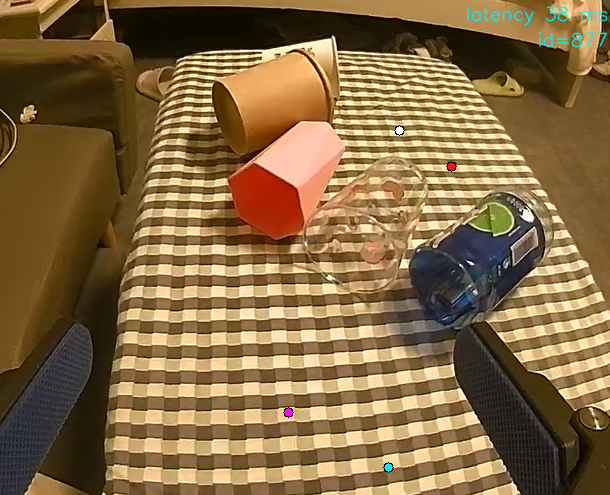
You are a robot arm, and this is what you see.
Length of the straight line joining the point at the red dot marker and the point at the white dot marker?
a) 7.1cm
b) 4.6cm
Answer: a
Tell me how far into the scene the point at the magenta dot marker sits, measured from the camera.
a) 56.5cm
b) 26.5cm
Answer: b
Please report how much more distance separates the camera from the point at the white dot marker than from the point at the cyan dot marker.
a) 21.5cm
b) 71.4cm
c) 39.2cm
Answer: a
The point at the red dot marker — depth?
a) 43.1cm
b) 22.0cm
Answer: a
